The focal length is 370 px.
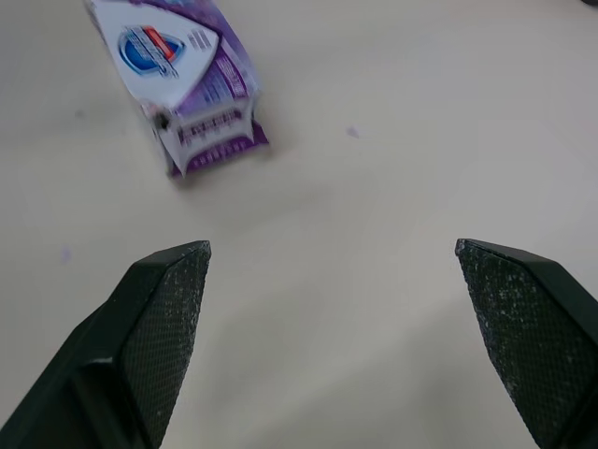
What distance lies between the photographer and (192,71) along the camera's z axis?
0.16m

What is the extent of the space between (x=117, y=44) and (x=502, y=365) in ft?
0.63

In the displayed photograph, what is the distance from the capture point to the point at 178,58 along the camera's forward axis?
165 millimetres

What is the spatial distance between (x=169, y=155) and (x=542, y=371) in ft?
0.51

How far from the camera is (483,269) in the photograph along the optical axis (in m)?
0.09

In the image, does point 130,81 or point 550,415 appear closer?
point 550,415

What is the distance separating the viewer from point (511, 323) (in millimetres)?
78

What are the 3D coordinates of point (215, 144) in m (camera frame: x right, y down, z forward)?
(-0.040, -0.038, 0.171)

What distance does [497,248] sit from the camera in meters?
0.09

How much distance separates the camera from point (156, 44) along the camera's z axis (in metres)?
0.17

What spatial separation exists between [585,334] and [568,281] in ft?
0.05

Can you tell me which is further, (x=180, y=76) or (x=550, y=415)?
(x=180, y=76)

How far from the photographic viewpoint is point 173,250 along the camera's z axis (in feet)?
0.31

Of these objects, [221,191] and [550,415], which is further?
[221,191]

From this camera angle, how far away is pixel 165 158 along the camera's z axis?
17.2cm

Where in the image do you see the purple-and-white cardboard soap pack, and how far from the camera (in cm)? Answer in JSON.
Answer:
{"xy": [178, 56], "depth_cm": 16.5}

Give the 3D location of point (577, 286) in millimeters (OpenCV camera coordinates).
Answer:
(53, 12, 69)
